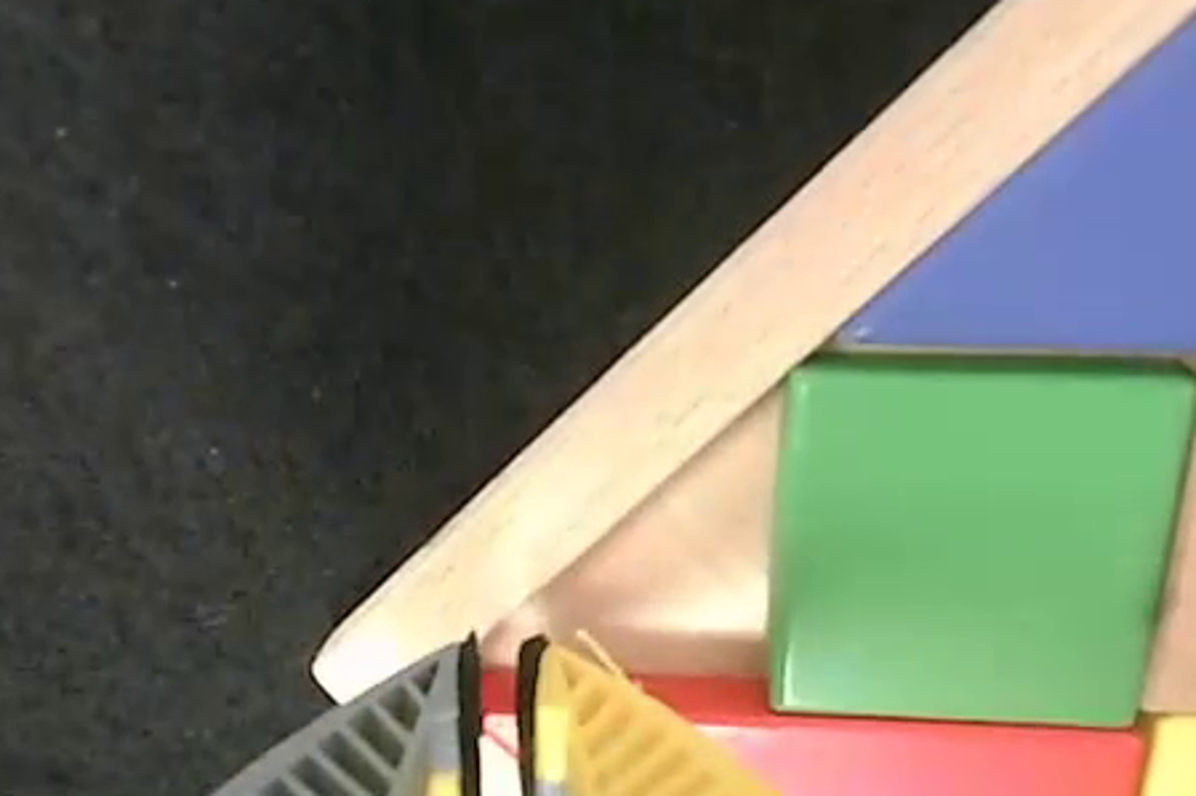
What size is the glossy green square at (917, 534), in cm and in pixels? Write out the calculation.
Real size ≈ 3.8 cm
Endpoints: (770, 527), (1169, 547)
Size in pixels = √((1169 - 770)² + (547 - 527)²) = 400 px
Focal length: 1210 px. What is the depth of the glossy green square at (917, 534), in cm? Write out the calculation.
Distance = focal length × real size / size in pixels = 1210 × 3.8 / 400 = 11.5 cm
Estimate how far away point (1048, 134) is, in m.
0.11
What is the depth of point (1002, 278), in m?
0.11
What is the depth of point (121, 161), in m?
0.12
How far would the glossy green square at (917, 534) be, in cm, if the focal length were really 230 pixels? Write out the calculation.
Distance = focal length × real size / size in pixels = 230 × 3.8 / 400 = 2.2 cm
